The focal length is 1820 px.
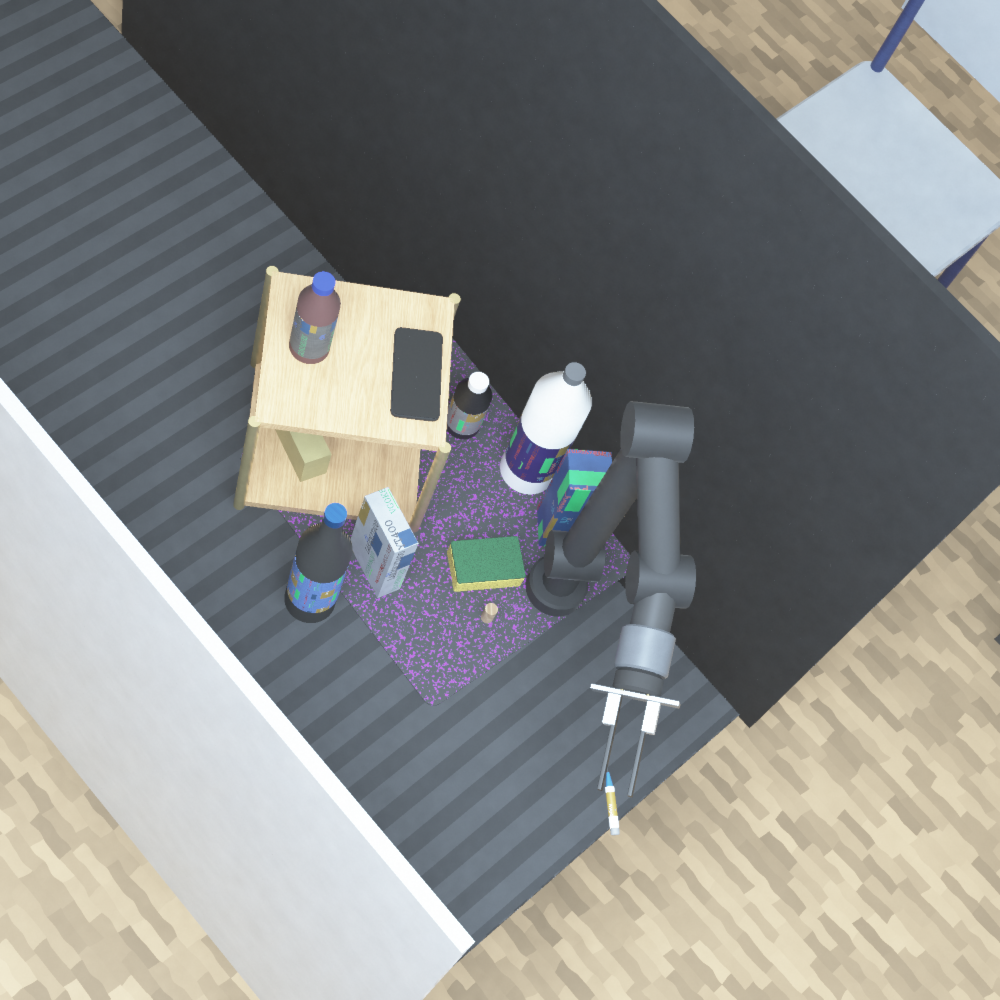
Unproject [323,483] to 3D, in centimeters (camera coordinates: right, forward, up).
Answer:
(-26.7, 275.2, 2.5)

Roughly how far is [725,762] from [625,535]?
0.472 metres

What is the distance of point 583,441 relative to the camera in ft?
11.052

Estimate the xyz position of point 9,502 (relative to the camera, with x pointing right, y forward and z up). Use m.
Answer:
(-0.669, 2.482, -0.003)

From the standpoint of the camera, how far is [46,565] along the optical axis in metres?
2.522

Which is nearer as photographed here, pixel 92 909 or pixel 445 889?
pixel 445 889

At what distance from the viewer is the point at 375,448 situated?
9.174ft

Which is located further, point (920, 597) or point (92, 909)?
point (920, 597)

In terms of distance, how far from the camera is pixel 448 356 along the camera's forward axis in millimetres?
2598

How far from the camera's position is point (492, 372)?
3.484 meters

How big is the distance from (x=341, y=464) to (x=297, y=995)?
32.91 inches

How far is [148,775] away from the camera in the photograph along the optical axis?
277.6 centimetres

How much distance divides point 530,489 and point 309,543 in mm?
458

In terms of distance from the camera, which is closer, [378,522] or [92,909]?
[378,522]

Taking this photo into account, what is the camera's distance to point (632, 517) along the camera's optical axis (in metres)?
3.389

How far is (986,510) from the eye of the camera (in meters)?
3.833

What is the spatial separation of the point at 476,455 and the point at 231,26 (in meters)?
1.170

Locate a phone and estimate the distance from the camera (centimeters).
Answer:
(416,374), 256.4 centimeters
